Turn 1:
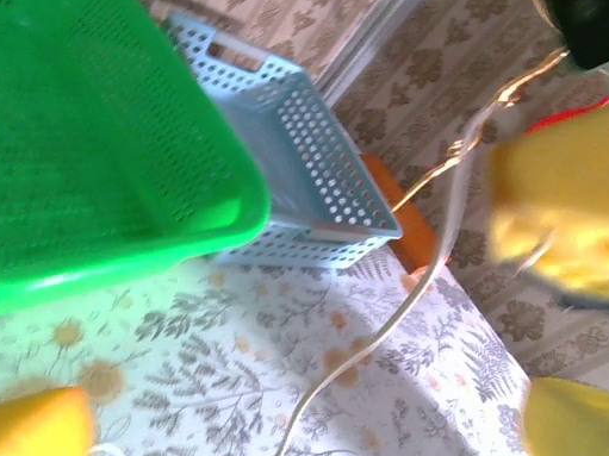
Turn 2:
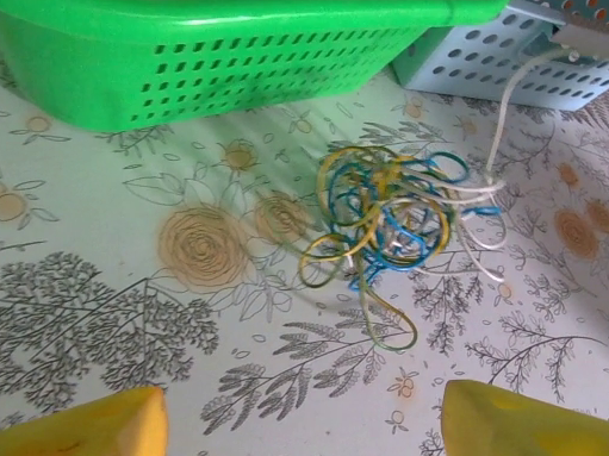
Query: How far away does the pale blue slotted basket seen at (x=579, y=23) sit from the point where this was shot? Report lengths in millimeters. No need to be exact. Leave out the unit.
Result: 275
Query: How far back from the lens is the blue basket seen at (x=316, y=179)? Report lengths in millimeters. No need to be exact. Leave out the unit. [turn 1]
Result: 592
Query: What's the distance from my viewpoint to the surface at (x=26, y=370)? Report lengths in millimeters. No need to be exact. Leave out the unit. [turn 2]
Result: 154
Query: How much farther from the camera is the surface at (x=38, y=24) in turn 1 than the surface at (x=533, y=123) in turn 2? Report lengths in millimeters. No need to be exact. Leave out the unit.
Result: 83
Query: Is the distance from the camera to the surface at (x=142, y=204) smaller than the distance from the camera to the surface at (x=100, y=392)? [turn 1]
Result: no
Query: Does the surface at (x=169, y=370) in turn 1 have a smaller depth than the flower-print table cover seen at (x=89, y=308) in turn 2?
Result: no
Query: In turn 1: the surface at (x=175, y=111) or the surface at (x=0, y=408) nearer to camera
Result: surface at (x=0, y=408)
